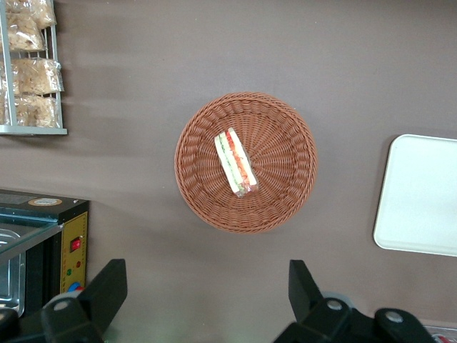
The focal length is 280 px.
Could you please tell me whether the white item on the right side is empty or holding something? It is empty.
Is the sandwich @ [235, 163] on the gripper's right or left side? right
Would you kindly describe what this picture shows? A black robot gripper is above a grey surface with a wrapped sandwich in a brown woven basket, a white tray on the right, a black and yellow appliance on the left, and a rack of bagged food in the upper left corner.
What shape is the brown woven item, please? The brown woven item is round.
What is the depth gap between the gripper fingertips and the sandwich @ [235, 163], along the approach direction only (m)? Round it. Leave out the unit. 0.37
